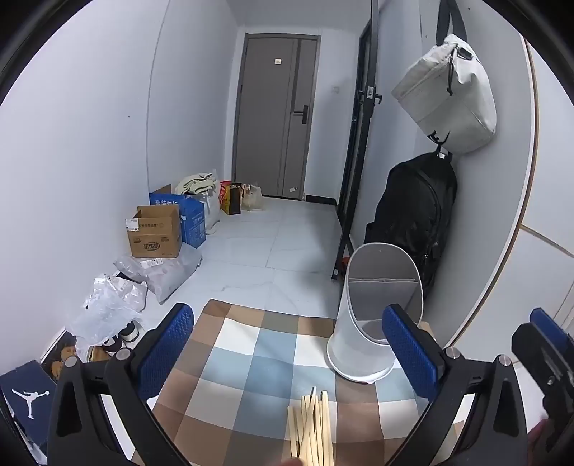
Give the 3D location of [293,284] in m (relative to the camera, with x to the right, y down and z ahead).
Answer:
(0.037, 0.207, 1.154)

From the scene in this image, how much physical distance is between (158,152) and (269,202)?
136.3 cm

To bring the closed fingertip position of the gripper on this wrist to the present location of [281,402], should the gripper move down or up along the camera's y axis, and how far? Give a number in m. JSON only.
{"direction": "down", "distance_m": 0.173}

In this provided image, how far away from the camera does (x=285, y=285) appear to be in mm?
1135

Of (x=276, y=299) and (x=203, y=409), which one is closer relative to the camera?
(x=203, y=409)

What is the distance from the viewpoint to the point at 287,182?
97.86 inches

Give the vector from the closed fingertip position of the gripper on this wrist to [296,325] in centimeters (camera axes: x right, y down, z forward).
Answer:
(1.8, 10.7, 24.0)

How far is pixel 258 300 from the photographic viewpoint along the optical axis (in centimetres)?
101.5

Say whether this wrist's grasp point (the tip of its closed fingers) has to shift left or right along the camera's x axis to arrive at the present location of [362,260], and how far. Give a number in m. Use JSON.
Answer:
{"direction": "right", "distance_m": 0.101}

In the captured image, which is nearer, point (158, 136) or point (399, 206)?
point (399, 206)

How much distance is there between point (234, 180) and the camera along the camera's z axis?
2.522m

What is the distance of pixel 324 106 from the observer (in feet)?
6.608

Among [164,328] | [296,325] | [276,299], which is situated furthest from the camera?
[276,299]

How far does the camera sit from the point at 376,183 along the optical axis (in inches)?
43.44

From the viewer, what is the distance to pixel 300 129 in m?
2.174

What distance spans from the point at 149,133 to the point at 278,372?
1321 mm

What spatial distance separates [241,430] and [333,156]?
8.079 ft

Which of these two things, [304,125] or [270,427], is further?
[304,125]

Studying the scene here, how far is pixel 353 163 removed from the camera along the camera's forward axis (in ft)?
6.335

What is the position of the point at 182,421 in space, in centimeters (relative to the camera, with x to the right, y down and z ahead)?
(-12.9, 21.9, 18.5)

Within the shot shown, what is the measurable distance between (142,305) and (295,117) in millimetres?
2231

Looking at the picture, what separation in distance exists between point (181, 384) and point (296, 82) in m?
2.584

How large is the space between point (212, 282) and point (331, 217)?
4.588 ft

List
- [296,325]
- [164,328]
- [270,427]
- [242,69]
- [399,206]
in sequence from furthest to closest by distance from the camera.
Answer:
[242,69] > [399,206] > [296,325] > [270,427] > [164,328]

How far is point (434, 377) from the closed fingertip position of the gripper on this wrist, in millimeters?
94

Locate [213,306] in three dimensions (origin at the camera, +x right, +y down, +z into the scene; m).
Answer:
(-0.135, 0.115, 0.386)

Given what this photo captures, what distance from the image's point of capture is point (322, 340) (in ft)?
1.128
